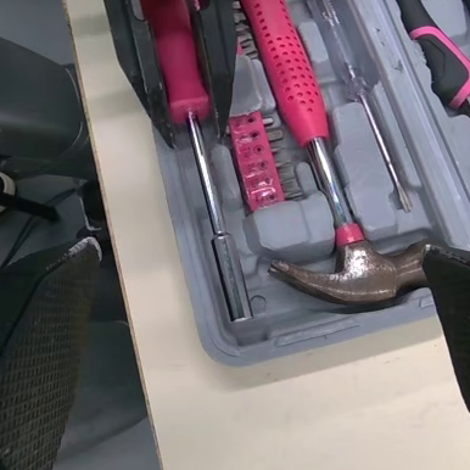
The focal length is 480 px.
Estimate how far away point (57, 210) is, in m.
0.975
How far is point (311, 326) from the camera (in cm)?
19.5
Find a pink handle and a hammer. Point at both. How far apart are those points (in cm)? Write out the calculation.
Pink handle: at (287, 63), depth ≈ 22.8 cm
Hammer: at (368, 277), depth ≈ 19.9 cm
Offset in the image plane ≈ 10.4 cm
Depth offset = 22.8 − 19.9 = 2.9 cm
Straight-line distance = √(offset in the image plane² + depth offset²) = √(10.4² + 2.9²) = 10.8 cm
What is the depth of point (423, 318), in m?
0.192
